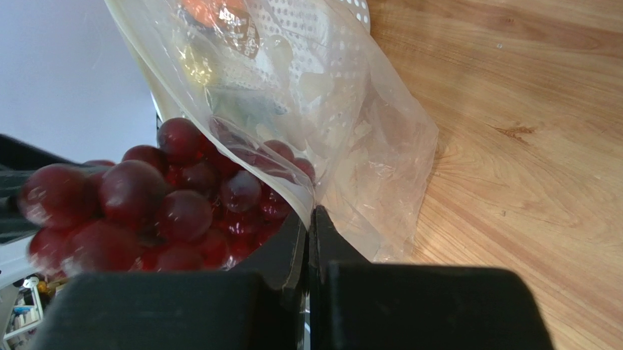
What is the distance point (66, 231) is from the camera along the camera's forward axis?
0.365 feet

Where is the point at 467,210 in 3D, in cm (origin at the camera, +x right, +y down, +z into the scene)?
(12.7, 2.9, 26.3)

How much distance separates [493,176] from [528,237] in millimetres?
50

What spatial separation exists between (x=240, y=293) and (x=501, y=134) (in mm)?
248

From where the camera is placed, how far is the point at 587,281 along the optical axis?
0.704 ft

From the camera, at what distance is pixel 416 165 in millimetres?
275

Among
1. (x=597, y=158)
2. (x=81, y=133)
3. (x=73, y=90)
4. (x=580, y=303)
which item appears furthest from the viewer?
(x=81, y=133)

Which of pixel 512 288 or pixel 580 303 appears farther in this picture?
pixel 580 303

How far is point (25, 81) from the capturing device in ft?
1.760

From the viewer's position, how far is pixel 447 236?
281 millimetres

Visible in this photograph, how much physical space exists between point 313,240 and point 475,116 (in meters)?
0.198

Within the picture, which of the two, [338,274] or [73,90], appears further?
[73,90]

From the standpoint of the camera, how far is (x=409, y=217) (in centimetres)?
29.5

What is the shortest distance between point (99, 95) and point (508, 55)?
2.257ft

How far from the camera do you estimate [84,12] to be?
0.533 metres

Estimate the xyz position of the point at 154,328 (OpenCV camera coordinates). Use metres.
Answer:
(-0.015, 0.015, 0.031)

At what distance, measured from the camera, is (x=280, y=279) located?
2.73 inches
